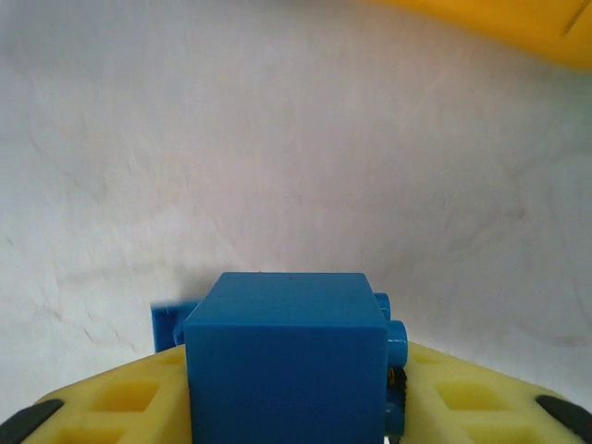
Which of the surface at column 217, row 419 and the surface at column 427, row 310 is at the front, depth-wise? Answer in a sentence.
Comparing the surface at column 217, row 419 and the surface at column 427, row 310, the smaller distance from the camera belongs to the surface at column 217, row 419.
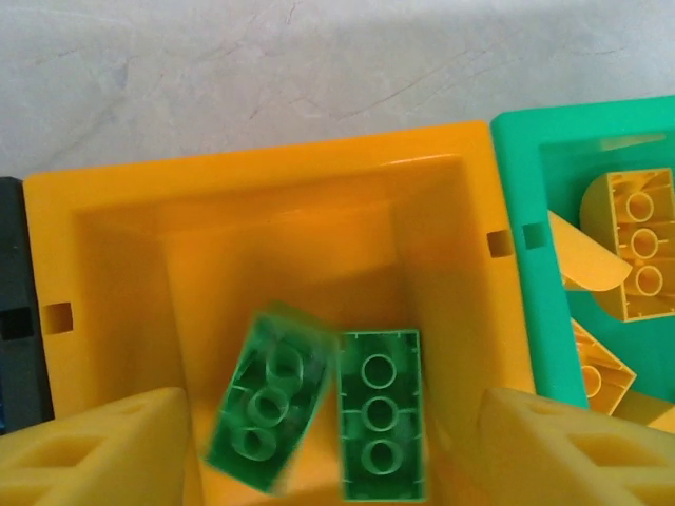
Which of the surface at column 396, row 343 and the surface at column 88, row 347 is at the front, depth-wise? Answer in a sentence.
Comparing the surface at column 396, row 343 and the surface at column 88, row 347, the smaller distance from the camera belongs to the surface at column 88, row 347.
